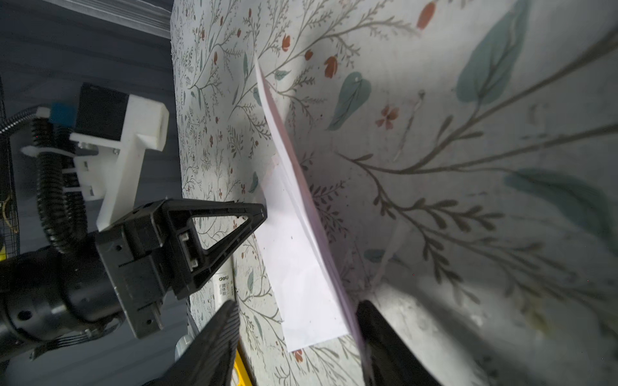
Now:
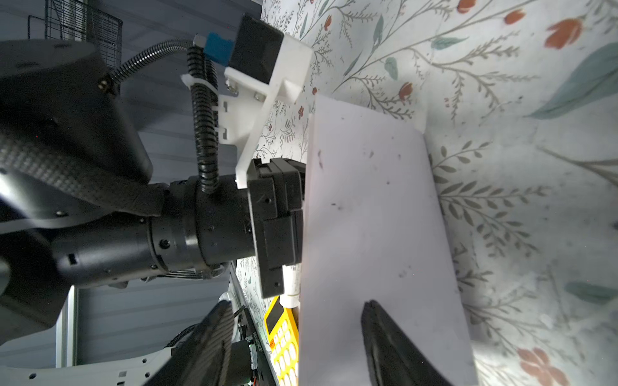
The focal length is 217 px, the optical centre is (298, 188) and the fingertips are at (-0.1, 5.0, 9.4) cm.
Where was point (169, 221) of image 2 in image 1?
[25, 291]
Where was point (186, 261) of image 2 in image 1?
[58, 327]
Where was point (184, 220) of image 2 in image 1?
[43, 285]
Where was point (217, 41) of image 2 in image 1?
[61, 110]
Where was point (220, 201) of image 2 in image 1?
[93, 255]
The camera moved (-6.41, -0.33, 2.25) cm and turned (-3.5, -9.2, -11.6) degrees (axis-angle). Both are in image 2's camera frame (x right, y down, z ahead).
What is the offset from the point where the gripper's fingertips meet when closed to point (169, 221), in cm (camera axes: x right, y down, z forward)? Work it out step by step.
In image 1: (25, 291)
Lens distortion: small
With the camera's turn undone = (25, 291) rotated by (3.5, 9.2, 11.6) degrees = (93, 217)
Disparity in x = 93 − 169 = -76 px
Pixels from centre = 93 − 298 = -205 px
Depth = (focal length × move right − pixels from centre × move ahead) / disparity = (217 × (-6.41) − (-205) × 2.25) / (-76) = (-1390.97 − (-461.25)) / (-76) = -929.72 / (-76) = 12.2 cm
Right of the camera ≈ -7.3 cm
Down from the camera ≈ 1.7 cm
Offset = (right, down, depth) − fingertips = (-7.3, 1.7, 12.2) − (-0.1, 5.0, 9.4) = (-7.2, -3.3, 2.8) cm
Between the fingers? no
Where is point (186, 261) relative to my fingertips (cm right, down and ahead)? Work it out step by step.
In image 1: (58, 327)
Lens distortion: small
With the camera's turn undone = (58, 327) rotated by (3.5, 9.2, 11.6) degrees = (112, 252)
Disparity in x = 112 − 186 = -74 px
Pixels from centre = 112 − 298 = -186 px
Depth = (focal length × move right − pixels from centre × move ahead) / disparity = (217 × (-6.41) − (-186) × 2.25) / (-74) = (-1390.97 − (-418.5)) / (-74) = -972.47 / (-74) = 13.1 cm
Right of the camera ≈ -6.7 cm
Down from the camera ≈ 4.2 cm
Offset = (right, down, depth) − fingertips = (-6.7, 4.2, 13.1) − (-0.1, 5.0, 9.4) = (-6.6, -0.8, 3.7) cm
Between the fingers? no
